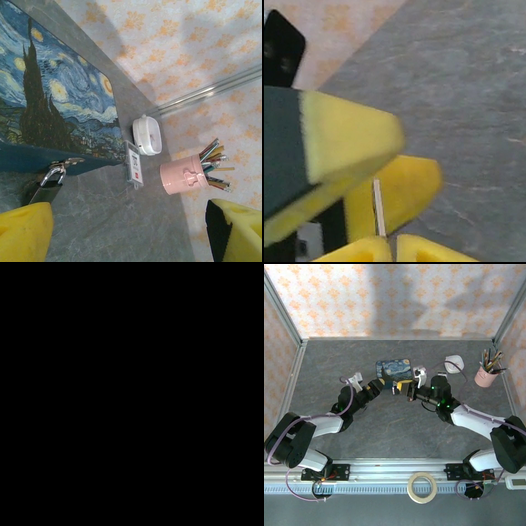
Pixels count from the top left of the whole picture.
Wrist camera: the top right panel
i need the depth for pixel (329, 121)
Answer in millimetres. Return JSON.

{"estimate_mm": 154}

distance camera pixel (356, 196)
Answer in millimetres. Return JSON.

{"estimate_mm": 239}

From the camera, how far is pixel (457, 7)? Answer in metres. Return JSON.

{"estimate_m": 0.582}

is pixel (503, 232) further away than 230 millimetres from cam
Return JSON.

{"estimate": true}

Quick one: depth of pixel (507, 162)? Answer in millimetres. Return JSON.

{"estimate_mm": 365}

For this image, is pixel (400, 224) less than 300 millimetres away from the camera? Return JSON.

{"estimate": true}

